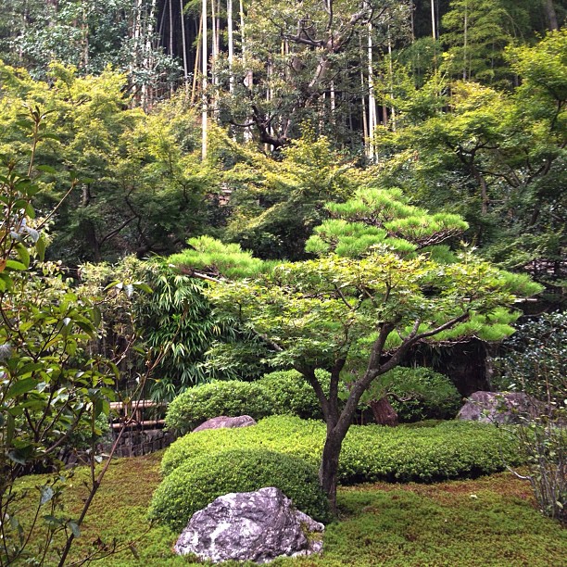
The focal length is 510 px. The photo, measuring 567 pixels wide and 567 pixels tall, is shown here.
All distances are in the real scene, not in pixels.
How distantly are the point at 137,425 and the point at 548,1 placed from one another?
10.2 meters

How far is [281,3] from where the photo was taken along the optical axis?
9469mm

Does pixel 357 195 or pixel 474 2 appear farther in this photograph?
pixel 474 2

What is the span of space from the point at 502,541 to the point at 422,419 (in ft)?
10.2

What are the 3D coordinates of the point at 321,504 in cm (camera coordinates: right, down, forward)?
(22, 131, 303)

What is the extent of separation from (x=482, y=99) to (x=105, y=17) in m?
9.33

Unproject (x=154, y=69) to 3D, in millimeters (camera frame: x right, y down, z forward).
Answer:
(-2927, -4836, 11578)

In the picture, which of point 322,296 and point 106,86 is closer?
point 322,296

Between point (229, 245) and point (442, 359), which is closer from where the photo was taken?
point (229, 245)

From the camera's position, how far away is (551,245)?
5.34 m

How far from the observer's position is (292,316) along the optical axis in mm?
2908

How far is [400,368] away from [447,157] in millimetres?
2498

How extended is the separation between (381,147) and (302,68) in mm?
2836

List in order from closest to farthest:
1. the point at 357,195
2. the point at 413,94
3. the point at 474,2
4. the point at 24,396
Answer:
the point at 24,396, the point at 357,195, the point at 413,94, the point at 474,2

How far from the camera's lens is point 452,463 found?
4.04m

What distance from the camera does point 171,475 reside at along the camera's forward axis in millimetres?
3338

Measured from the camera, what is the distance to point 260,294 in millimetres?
2982

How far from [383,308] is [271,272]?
93cm

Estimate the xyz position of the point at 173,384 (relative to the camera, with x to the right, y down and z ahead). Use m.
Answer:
(-1.31, 1.21, 6.11)

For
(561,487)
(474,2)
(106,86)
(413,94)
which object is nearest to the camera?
(561,487)

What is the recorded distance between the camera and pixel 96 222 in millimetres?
6938

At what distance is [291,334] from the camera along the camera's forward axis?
2939mm

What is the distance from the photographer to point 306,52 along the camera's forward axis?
30.9 ft
